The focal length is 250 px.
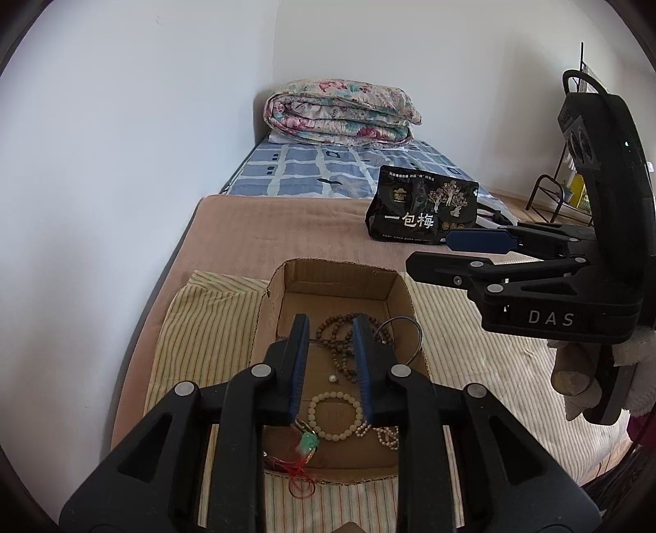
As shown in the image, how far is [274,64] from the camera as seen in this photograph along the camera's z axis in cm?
118.5

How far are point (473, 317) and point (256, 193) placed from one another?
0.602 m

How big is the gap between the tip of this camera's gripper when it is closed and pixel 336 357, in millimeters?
180

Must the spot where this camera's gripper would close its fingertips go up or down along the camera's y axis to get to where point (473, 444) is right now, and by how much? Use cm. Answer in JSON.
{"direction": "down", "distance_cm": 1.6}

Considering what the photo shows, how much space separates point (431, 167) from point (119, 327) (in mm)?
1213

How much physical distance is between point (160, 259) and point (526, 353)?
656 millimetres

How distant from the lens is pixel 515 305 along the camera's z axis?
8.1 cm

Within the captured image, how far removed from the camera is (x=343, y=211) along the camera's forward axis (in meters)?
0.584

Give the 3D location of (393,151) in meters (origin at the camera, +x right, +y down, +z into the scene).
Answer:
(0.316, -0.533, 1.145)

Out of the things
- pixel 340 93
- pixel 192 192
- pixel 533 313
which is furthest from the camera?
pixel 340 93

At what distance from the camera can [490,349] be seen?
12.42 inches

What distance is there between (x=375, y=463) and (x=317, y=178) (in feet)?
2.374

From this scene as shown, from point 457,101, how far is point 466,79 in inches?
7.80

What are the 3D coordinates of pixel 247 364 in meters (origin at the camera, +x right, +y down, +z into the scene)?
(-0.099, 0.127, 0.277)

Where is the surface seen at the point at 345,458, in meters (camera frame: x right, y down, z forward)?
(0.016, 0.204, 0.200)

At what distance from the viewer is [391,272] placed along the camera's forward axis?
0.340m

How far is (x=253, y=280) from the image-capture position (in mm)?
384

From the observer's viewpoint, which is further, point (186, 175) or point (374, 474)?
point (186, 175)

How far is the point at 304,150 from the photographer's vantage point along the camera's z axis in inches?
39.92

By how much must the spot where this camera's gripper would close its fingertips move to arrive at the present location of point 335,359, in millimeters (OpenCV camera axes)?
(7, 86, 158)

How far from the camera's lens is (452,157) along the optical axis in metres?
1.654

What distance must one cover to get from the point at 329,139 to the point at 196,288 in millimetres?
978

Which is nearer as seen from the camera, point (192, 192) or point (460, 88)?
point (192, 192)

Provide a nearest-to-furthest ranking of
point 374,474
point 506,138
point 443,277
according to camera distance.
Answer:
1. point 443,277
2. point 374,474
3. point 506,138

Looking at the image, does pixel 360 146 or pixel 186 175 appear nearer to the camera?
pixel 186 175

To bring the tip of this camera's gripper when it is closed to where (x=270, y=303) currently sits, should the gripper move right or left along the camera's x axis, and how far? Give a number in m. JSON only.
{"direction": "left", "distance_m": 0.072}

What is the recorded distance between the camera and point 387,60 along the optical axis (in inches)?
47.08
